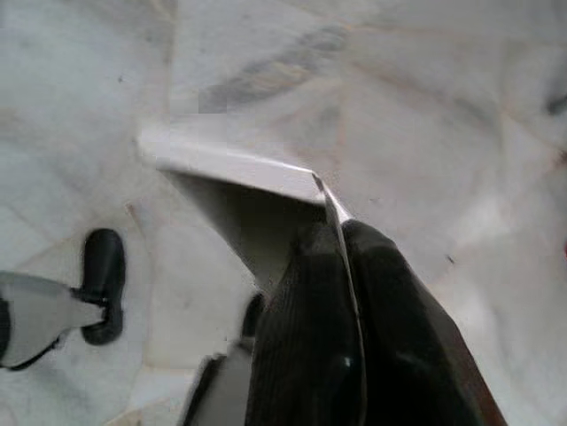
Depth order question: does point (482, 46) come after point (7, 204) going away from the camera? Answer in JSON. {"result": true}
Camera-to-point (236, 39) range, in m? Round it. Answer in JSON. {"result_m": 0.65}
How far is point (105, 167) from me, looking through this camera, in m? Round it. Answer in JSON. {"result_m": 0.63}
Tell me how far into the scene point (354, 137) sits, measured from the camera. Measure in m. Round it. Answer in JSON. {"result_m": 0.64}
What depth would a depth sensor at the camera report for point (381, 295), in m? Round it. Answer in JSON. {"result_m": 0.06}
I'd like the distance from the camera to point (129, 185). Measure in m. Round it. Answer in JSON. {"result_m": 0.63}
